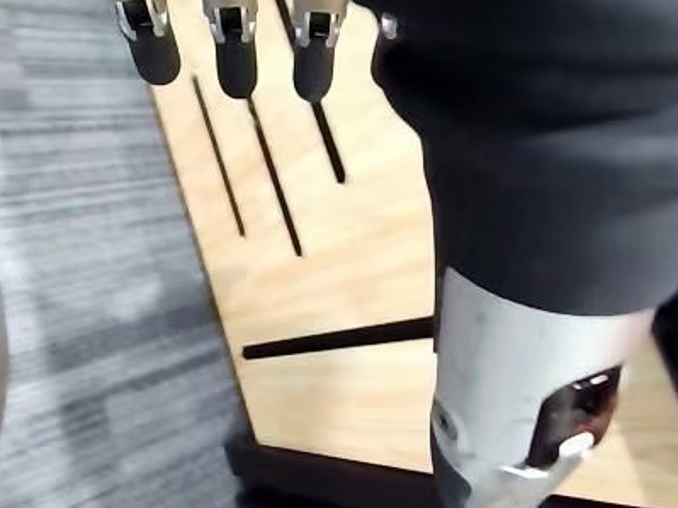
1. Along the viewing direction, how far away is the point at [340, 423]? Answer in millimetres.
~545 millimetres.
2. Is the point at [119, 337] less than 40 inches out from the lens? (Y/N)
Y.
